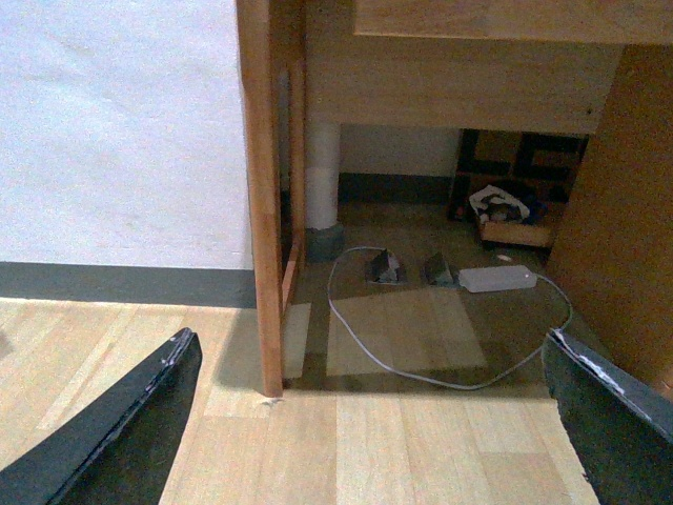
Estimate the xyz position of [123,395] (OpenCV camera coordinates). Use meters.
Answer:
(-0.039, 0.025, 0.076)

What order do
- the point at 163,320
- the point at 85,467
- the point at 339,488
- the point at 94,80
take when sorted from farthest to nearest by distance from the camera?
the point at 163,320 → the point at 94,80 → the point at 339,488 → the point at 85,467

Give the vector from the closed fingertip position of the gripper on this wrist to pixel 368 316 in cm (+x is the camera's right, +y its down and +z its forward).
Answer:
(6.4, 10.8, 84.3)

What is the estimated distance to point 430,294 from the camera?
101.3 cm

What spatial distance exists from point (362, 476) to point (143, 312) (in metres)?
0.610

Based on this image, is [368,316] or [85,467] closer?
[85,467]

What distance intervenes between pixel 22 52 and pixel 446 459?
1008 mm

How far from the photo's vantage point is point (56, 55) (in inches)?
29.36

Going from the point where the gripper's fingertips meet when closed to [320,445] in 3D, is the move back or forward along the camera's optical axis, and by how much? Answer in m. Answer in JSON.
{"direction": "forward", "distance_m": 0.576}

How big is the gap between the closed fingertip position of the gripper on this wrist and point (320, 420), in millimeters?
670

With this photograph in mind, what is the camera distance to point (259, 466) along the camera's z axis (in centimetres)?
64.3

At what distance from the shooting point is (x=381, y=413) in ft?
2.406

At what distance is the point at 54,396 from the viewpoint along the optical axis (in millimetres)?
762

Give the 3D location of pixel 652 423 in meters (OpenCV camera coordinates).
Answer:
(0.053, 0.028, 0.070)

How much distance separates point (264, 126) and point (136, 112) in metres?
0.440

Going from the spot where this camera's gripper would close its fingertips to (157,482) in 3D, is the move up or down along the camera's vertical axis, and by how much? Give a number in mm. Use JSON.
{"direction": "down", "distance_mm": 23}

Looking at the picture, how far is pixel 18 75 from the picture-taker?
76.7cm

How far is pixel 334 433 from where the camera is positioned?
69.8 centimetres

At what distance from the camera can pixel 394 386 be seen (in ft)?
2.581

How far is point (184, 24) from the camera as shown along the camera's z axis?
0.705 metres

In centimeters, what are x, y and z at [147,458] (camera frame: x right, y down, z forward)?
(-3.5, 3.7, 7.8)

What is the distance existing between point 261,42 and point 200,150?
43.6cm

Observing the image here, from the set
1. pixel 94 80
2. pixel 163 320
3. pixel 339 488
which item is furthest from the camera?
pixel 163 320

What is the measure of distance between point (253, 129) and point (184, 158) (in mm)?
411

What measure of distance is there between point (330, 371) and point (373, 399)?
102 mm

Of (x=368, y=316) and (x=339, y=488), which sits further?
(x=368, y=316)
